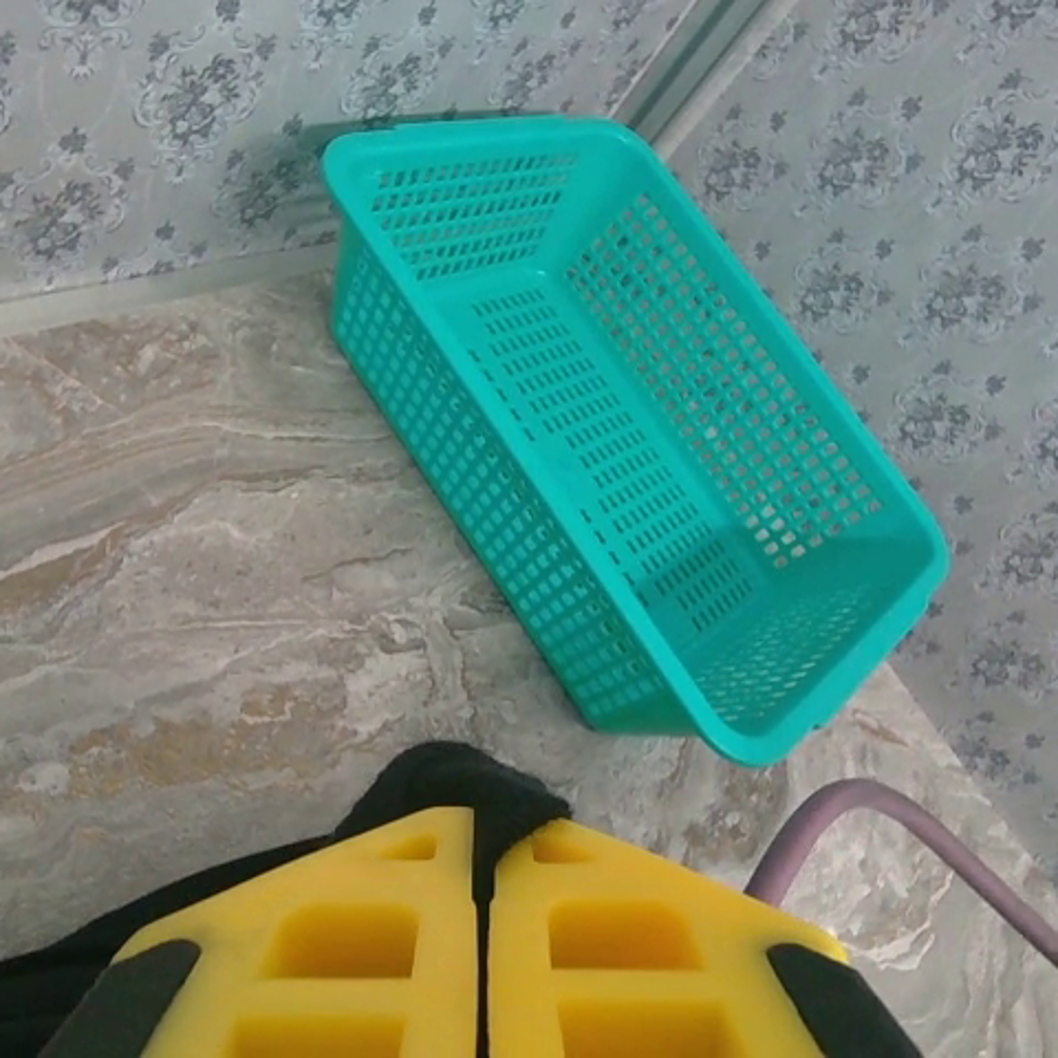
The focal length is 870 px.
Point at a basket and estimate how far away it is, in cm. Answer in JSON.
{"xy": [710, 549], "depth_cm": 56.3}
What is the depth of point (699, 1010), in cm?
5.8
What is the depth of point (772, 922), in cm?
6.6
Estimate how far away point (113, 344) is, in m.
0.424
